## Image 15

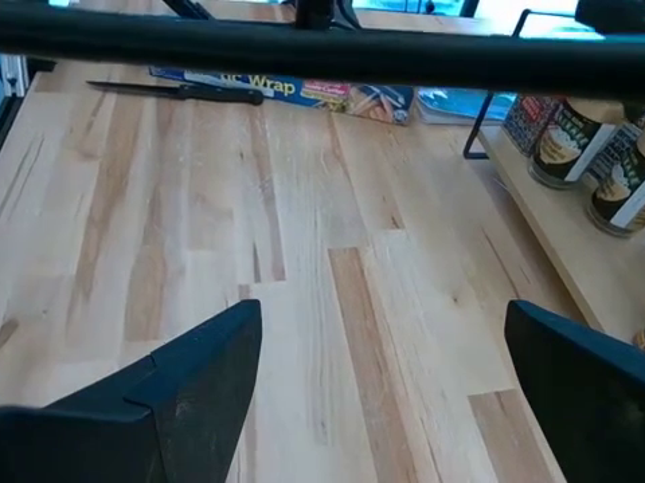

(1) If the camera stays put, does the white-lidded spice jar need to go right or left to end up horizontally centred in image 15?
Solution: Left.
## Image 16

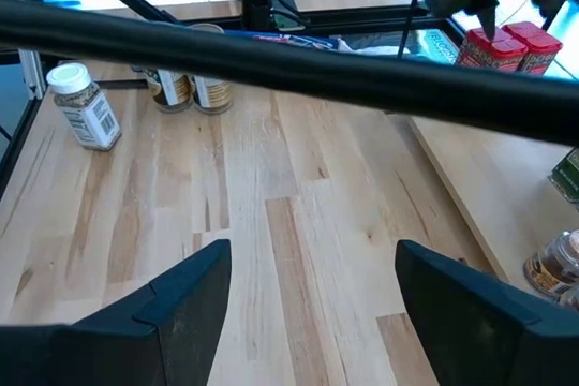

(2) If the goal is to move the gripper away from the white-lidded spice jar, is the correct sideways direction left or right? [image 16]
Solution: Right.
